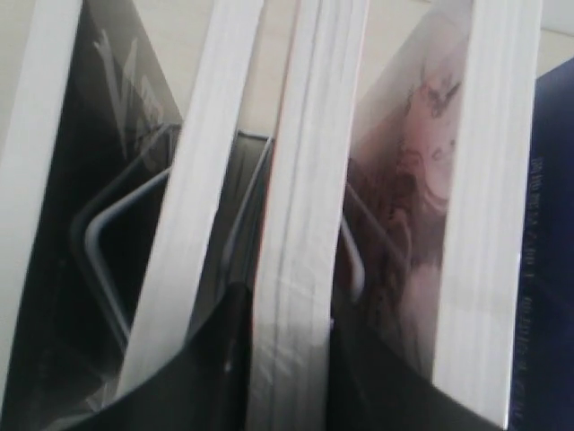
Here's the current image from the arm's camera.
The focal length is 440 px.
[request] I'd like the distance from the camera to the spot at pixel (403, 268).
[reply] 0.113 m
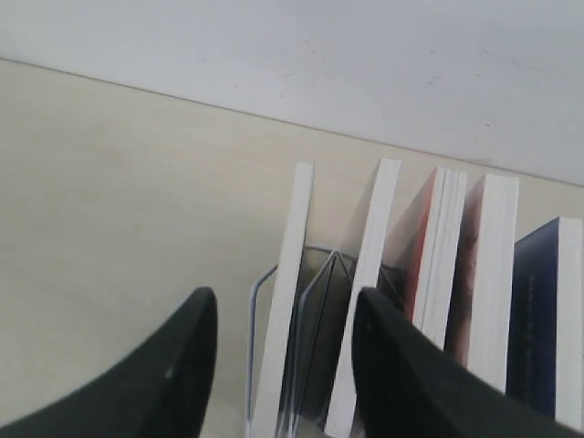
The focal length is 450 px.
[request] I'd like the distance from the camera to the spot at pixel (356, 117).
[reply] 0.481 m
